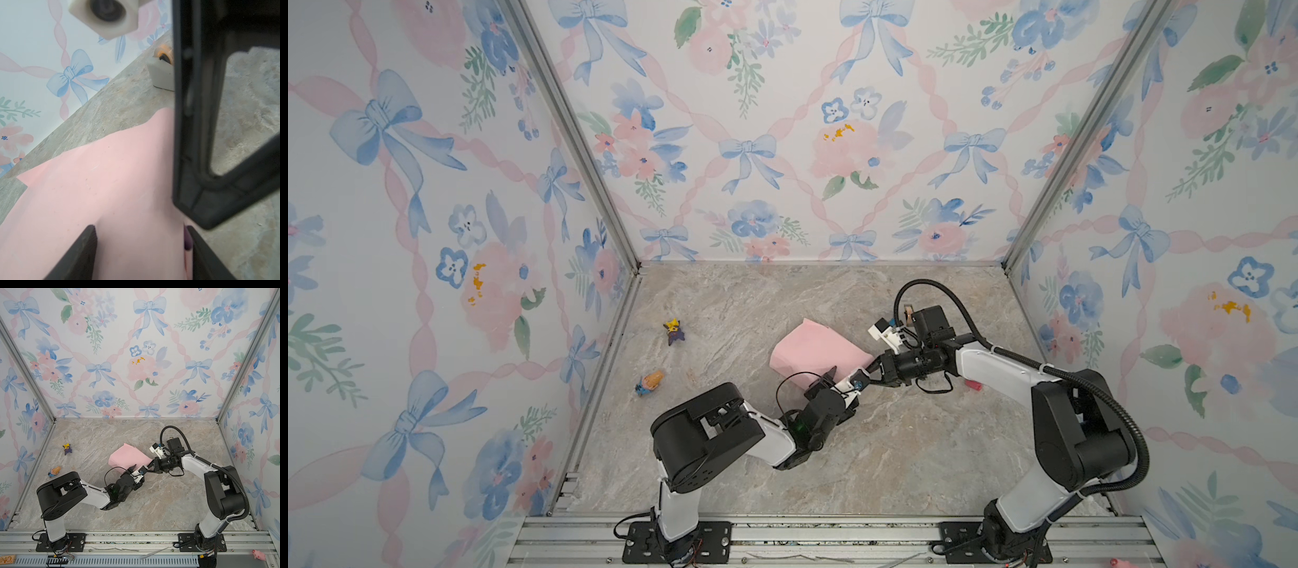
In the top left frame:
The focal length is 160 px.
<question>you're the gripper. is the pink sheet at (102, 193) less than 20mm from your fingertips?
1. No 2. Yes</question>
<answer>1. No</answer>
